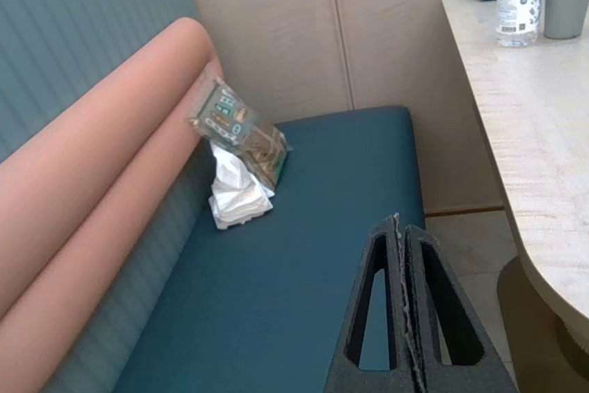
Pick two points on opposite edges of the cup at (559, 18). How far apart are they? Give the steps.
Actual size ≈ 6.2 cm
Endpoints: (545, 18), (584, 18)
Size in the image = 584 - 545 = 39 px
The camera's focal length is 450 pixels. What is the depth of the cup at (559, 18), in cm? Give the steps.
Depth = focal length * actual size / size in the image = 450 * 6.2 / 39 = 71.5 cm
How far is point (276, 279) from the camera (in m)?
0.839
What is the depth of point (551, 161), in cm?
47.8
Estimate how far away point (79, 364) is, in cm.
64.1
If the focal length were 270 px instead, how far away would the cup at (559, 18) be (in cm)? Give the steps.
Depth = focal length * actual size / size in the image = 270 * 6.2 / 39 = 42.9 cm
